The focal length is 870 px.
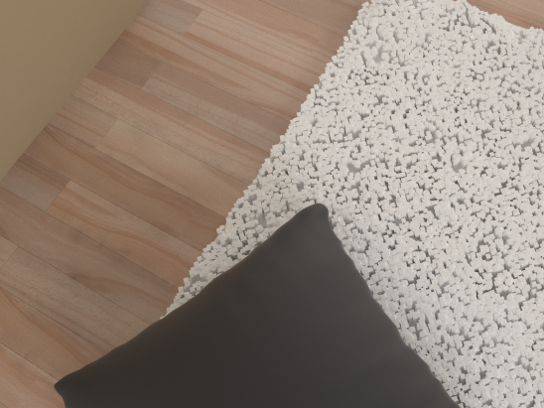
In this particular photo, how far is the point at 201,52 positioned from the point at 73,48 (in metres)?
0.29

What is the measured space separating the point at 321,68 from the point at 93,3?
54cm

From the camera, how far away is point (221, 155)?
1.95 metres

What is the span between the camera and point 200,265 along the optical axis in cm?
182

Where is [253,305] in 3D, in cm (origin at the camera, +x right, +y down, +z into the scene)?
(-3, 17, 158)

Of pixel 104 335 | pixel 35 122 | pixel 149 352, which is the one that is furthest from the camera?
pixel 35 122

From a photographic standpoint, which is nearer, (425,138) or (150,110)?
(425,138)

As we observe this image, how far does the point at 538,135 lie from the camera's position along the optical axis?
181 centimetres

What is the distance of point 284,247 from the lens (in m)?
1.65

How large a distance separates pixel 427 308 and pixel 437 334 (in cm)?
5

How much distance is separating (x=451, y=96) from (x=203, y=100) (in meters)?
0.57

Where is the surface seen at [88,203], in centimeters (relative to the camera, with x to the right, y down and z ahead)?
(-39, -1, 196)

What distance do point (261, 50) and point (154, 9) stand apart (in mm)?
308

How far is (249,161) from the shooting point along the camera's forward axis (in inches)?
76.3

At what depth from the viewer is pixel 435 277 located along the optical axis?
173 centimetres

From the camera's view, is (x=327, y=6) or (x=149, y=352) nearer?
(x=149, y=352)

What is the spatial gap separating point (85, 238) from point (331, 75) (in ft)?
2.07

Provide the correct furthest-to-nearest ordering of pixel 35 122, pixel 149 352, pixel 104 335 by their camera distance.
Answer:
pixel 35 122 → pixel 104 335 → pixel 149 352

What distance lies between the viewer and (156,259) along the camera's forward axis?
188 cm

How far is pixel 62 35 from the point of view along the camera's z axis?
195 centimetres

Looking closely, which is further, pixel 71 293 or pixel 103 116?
pixel 103 116

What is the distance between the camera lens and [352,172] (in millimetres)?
1882

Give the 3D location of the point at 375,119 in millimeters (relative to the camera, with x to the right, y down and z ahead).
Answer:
(224, -181, 1886)
